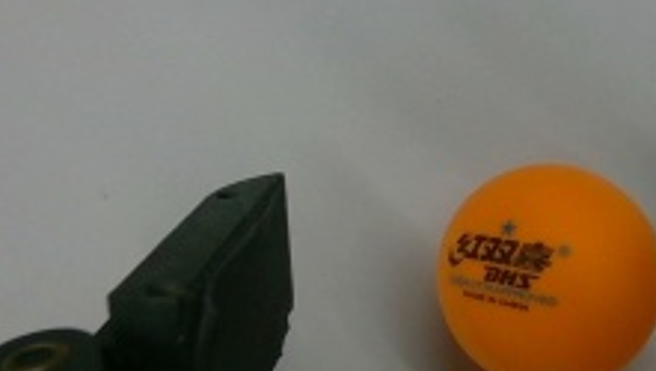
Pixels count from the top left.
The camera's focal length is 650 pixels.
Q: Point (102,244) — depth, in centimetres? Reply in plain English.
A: Point (102,244) has a depth from the camera of 14.3 cm.
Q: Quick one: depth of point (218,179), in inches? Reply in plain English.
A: The distance from the camera to point (218,179) is 5.7 in.
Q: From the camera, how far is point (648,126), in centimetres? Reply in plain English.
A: Seen from the camera, point (648,126) lies at a depth of 13.4 cm.
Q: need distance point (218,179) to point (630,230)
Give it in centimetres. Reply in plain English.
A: Point (218,179) and point (630,230) are 8.6 cm apart.
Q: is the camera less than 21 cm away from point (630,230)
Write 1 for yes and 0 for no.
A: 1
